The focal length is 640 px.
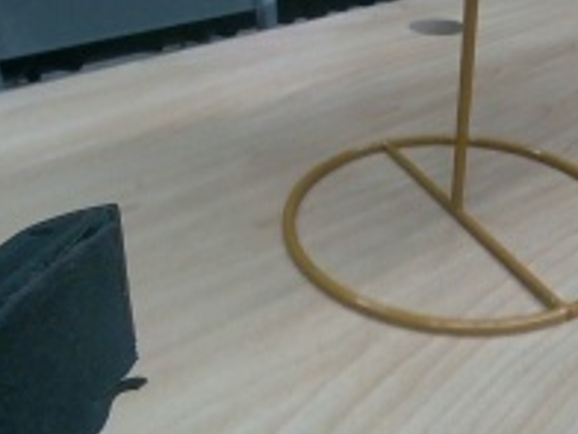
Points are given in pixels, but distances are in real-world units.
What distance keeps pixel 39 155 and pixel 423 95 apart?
0.234m

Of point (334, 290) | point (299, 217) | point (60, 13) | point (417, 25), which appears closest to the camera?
point (334, 290)

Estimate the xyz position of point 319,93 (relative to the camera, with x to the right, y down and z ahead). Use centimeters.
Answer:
(2.2, -8.3, 42.8)

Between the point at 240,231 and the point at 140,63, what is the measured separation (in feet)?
0.804

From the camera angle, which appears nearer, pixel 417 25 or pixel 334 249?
pixel 334 249

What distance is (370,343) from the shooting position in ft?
0.751

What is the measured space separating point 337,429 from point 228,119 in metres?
0.242

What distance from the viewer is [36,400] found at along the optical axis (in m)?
0.074

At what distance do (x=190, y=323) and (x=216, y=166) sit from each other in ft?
0.402

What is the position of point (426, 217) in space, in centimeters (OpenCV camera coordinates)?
(6.4, 0.0, 29.4)

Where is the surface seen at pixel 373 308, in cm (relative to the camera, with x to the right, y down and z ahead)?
(3.2, 3.5, 24.0)

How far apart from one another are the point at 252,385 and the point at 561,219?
163 mm

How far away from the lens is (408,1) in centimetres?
60.6

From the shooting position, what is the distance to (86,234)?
0.086 metres

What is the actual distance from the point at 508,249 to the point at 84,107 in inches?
11.41

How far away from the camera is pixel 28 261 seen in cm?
7.7

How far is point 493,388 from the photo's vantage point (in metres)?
0.206

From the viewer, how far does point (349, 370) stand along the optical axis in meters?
0.219

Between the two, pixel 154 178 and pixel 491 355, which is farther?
pixel 154 178

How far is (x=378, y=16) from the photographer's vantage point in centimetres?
56.7

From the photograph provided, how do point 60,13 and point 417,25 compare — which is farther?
point 60,13

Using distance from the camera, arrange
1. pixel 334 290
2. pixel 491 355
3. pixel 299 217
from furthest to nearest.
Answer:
pixel 299 217, pixel 334 290, pixel 491 355

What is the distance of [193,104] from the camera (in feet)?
1.388
